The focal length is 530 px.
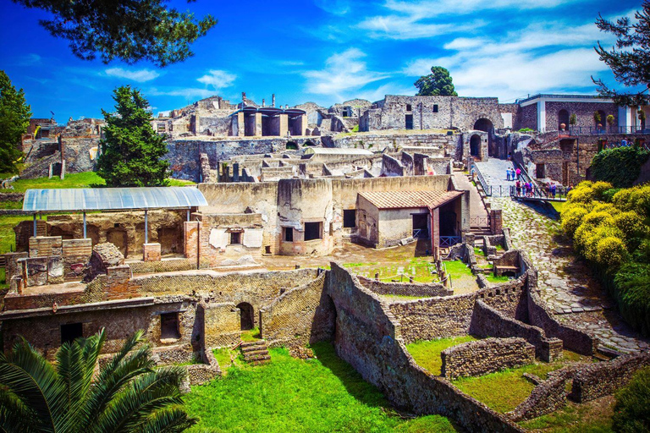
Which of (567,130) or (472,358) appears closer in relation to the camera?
(472,358)

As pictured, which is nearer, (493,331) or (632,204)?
(493,331)

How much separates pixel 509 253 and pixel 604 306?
170 inches

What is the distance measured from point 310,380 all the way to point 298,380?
14.5 inches

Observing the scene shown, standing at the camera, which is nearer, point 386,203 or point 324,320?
point 324,320

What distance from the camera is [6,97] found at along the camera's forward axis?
37.2 m

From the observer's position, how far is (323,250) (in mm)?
25688

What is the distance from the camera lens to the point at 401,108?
49594mm

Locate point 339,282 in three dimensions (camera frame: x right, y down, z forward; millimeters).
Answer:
(514, 2307, 18562)

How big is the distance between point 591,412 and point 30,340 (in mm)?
14919

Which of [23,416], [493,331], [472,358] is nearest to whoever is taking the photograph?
[23,416]

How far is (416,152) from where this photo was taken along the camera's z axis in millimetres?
39031

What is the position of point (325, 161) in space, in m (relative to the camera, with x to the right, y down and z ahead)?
(0.03, -3.58, 34.53)

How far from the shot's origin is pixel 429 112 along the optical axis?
164 feet

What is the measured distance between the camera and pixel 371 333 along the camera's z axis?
52.3ft

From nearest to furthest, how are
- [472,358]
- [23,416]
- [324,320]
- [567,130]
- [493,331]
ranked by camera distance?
[23,416] → [472,358] → [493,331] → [324,320] → [567,130]

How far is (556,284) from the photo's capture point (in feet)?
63.3

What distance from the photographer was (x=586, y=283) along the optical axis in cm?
1919

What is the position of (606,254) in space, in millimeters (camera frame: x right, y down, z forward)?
(9623, 1317, 18281)

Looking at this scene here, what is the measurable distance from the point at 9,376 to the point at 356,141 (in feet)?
121

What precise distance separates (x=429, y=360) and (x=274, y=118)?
3642 centimetres

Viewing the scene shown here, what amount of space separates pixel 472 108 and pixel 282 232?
101 feet

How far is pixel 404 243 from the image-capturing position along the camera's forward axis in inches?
1042
